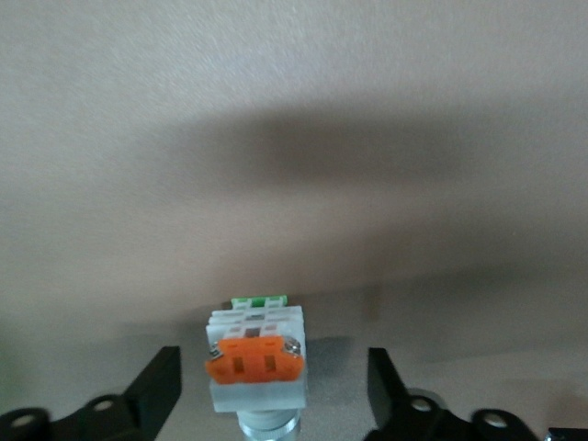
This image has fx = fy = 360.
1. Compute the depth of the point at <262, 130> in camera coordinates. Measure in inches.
5.1 in
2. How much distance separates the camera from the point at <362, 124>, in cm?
12.8 cm
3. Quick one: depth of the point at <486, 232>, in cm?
14.2 cm
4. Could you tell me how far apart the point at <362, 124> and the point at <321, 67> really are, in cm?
2.4 cm
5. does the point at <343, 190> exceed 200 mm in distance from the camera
nope
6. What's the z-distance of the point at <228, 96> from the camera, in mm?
126 mm
